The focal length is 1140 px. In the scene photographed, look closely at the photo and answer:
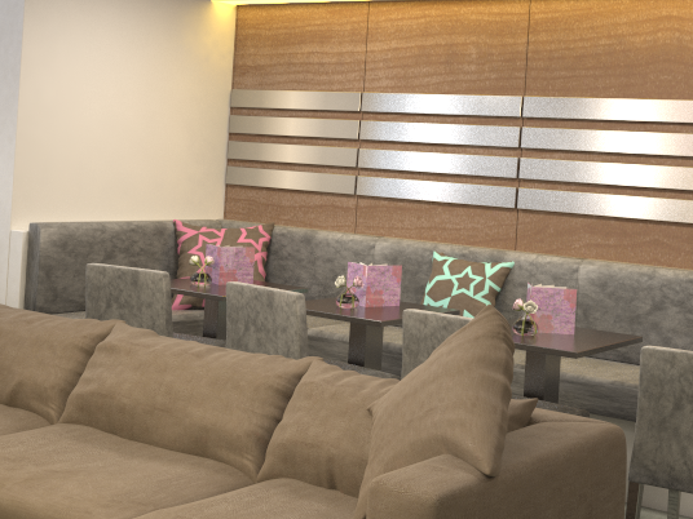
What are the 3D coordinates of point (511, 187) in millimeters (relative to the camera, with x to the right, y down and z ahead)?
(730, -316, 5023)

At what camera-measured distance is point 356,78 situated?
5562 millimetres

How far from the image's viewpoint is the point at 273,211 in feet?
19.4

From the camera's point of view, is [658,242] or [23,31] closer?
[658,242]

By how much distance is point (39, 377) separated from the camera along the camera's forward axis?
3602 millimetres

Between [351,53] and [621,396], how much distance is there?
2.30m

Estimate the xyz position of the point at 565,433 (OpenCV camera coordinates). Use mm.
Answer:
(503, 398, 2634)

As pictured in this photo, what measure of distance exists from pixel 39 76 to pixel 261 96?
1194mm

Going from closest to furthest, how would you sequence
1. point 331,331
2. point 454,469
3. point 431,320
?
point 454,469
point 431,320
point 331,331

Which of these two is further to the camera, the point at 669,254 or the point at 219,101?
the point at 219,101

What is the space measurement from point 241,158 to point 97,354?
263 cm

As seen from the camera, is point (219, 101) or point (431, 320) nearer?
point (431, 320)

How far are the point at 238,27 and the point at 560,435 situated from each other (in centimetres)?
394

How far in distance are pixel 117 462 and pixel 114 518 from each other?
39 cm

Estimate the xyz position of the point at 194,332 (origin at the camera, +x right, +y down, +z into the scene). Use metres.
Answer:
(-0.68, 0.33, 5.37)

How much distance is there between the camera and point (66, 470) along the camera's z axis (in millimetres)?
3013

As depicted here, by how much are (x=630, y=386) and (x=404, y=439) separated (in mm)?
1805

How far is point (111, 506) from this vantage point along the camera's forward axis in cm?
278

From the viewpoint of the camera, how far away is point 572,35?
4.82 m

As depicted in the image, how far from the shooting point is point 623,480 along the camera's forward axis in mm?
2754

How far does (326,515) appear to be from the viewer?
8.87ft

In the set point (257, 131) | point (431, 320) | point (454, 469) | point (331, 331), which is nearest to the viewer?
point (454, 469)

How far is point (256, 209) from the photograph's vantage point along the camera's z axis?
6000mm
